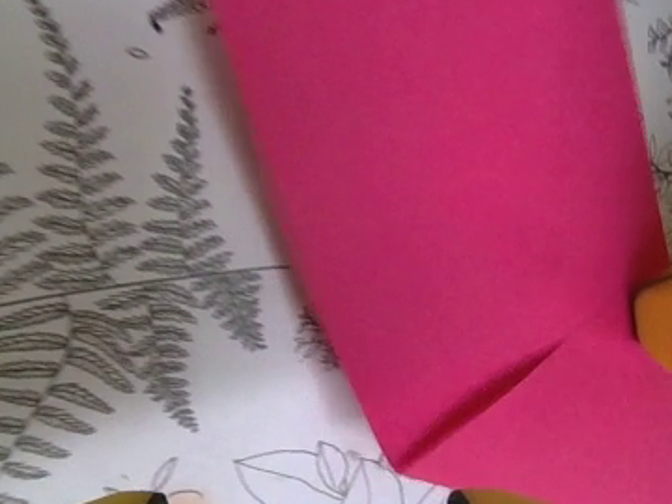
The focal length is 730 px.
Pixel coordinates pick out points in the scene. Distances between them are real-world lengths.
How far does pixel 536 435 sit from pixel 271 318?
0.072 metres

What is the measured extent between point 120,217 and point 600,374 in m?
0.118

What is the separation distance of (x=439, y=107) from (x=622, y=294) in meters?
0.068

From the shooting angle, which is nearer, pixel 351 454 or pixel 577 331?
pixel 351 454

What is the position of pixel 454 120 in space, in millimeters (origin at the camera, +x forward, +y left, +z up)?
(147, -24, 26)

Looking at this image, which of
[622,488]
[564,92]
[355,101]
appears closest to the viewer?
[355,101]

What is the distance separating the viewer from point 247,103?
0.129 metres

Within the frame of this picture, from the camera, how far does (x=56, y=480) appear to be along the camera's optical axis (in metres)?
0.123

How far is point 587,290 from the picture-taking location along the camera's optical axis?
0.562 ft

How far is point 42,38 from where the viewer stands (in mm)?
115

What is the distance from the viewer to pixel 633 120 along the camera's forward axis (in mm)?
173

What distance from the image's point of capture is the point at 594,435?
0.177 meters

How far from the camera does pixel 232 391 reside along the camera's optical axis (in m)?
0.136

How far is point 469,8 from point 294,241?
0.058 metres

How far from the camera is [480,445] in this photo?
16.2 centimetres

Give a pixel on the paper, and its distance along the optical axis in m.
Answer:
(441,161), 0.147 m

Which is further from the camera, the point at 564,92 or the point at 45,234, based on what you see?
the point at 564,92

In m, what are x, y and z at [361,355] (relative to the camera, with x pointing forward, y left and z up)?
(0.146, -0.005, -0.021)
